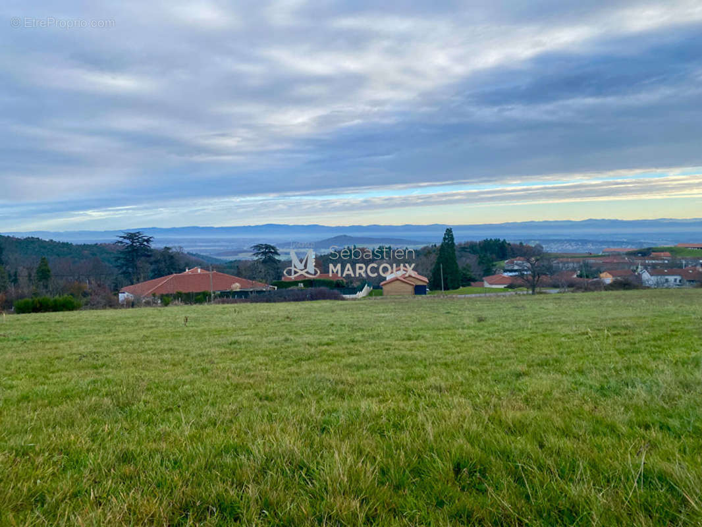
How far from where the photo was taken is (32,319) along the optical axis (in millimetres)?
19047

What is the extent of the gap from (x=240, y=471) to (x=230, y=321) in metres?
14.0

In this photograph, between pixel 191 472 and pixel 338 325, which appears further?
pixel 338 325

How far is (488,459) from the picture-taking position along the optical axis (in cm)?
247

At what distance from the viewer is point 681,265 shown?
72.6 metres

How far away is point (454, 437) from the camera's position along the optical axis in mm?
2799

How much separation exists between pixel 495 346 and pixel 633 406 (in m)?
4.17

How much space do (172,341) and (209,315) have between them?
10591mm

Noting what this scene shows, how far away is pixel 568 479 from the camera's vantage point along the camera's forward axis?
2203 mm

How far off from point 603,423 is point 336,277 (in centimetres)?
6248

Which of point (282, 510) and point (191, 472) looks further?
point (191, 472)

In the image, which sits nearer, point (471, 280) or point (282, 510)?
point (282, 510)

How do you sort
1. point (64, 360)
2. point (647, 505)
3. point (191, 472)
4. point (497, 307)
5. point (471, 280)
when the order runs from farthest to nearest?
point (471, 280), point (497, 307), point (64, 360), point (191, 472), point (647, 505)

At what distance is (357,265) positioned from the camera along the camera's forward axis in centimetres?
6819

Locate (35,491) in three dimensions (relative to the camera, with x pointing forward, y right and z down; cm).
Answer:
(227, -169, 122)

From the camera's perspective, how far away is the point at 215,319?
57.8ft

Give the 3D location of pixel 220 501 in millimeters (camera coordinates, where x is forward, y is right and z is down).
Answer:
(2131, -654, 1197)

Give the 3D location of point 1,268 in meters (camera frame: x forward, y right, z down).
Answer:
(52.81, -43.53, 0.62)

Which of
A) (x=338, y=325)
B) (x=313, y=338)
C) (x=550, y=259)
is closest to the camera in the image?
(x=313, y=338)

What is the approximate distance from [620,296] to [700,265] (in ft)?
177

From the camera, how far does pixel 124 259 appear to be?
67.0 meters

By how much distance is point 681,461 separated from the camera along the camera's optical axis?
230 cm

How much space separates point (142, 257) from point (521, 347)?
232 ft
